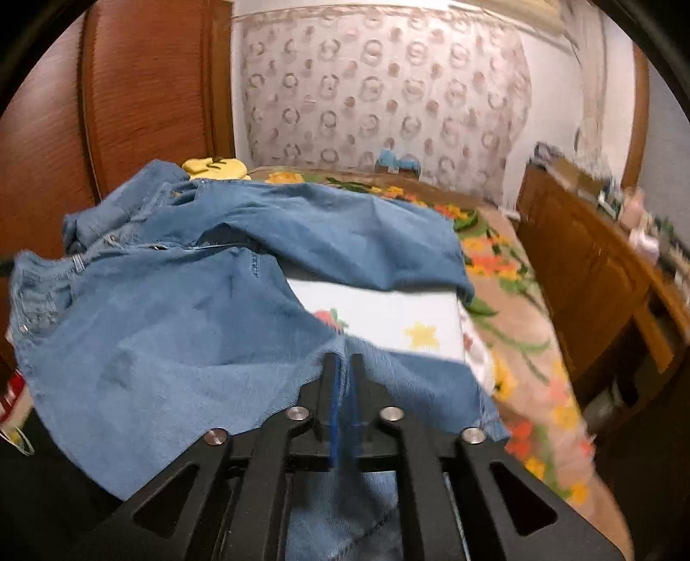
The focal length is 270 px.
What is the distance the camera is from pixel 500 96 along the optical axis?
1.268 m

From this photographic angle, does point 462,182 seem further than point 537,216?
Yes

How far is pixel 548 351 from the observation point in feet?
1.279

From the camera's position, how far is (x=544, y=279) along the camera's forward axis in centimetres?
123.9

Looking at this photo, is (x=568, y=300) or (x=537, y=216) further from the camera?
(x=537, y=216)

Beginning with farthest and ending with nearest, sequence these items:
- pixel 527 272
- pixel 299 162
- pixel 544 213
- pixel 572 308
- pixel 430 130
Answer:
pixel 299 162
pixel 430 130
pixel 544 213
pixel 572 308
pixel 527 272

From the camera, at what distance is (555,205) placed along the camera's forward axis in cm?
120.5

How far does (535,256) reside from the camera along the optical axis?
4.528ft

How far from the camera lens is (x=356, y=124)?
175.4cm

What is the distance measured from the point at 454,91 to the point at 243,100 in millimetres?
1658

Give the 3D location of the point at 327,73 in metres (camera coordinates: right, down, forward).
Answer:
(-0.076, -1.661, 1.534)

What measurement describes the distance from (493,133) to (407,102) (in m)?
0.648

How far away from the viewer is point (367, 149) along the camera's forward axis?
6.094 feet

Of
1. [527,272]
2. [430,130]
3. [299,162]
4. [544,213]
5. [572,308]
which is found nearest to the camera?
[527,272]

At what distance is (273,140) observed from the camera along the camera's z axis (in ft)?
6.442

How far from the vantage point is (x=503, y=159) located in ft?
5.008

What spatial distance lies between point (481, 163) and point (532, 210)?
49.4 centimetres

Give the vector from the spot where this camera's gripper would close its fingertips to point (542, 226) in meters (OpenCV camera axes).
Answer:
(1.277, -0.488, 1.204)

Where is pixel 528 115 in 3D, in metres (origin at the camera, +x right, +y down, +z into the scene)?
(1.342, -1.296, 1.267)

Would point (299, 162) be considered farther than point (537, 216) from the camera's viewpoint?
Yes

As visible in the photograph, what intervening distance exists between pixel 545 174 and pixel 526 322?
5.182 feet

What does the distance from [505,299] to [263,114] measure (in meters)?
2.231

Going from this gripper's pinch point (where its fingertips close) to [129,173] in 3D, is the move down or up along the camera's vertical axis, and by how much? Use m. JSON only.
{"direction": "up", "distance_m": 0.547}

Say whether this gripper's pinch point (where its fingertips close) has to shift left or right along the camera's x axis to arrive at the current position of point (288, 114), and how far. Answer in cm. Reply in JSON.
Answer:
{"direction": "left", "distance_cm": 38.8}

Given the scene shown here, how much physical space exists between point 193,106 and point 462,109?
1689mm

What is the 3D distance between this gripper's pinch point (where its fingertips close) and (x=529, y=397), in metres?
0.353

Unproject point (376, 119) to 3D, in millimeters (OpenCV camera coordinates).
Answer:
(283, -1311, 1697)
